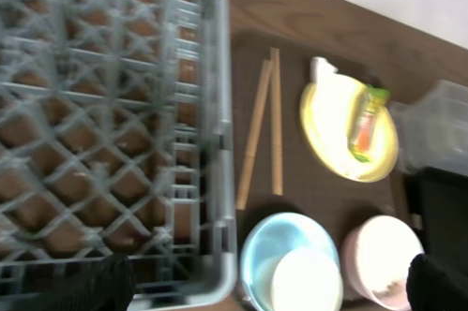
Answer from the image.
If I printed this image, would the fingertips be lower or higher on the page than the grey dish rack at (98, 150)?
lower

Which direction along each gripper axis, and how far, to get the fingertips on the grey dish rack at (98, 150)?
left: 181 millimeters / down: 59 millimeters / forward: 229 millimeters

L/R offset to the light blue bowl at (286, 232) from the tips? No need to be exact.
right: 24 millimeters

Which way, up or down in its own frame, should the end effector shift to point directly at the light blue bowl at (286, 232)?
down

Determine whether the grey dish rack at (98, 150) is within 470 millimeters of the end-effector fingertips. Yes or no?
yes

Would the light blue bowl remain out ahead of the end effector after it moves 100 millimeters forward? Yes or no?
yes

